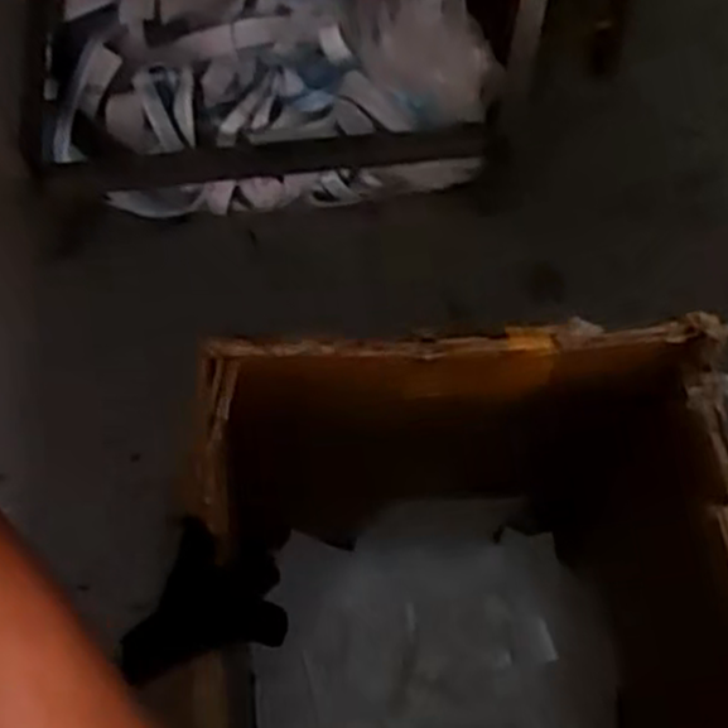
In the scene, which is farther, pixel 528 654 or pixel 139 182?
pixel 139 182

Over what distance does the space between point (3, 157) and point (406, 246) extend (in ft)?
2.034

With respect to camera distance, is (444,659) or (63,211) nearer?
(444,659)

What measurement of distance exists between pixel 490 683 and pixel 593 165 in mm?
794

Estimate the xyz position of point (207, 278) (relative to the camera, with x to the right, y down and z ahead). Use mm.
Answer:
(-239, -131, 1514)

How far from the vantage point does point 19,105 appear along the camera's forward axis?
58.43 inches

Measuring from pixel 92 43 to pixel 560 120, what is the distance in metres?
0.730

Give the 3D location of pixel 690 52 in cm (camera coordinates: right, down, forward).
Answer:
(52.9, -50.4, 159.3)

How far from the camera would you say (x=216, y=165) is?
1.424 meters

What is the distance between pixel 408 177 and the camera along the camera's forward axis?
1.493 m

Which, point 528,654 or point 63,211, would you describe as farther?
point 63,211

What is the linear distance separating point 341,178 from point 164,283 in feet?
1.008

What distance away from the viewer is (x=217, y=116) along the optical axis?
4.808 ft

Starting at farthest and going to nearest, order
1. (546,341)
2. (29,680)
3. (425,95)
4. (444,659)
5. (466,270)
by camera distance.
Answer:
(466,270)
(425,95)
(444,659)
(546,341)
(29,680)

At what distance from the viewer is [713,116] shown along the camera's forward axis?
5.209ft

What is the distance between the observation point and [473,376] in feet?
2.668

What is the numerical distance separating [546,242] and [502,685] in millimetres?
660

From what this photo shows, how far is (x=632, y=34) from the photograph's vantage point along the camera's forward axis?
1.577 m

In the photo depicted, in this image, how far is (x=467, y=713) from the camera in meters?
1.166

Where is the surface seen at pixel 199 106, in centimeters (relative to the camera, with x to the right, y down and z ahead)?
(-24.6, -38.5, 147.7)

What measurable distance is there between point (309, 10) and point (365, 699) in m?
0.945

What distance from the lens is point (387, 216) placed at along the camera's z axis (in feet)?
5.072

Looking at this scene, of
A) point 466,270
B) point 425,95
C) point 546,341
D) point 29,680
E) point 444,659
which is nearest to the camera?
point 29,680
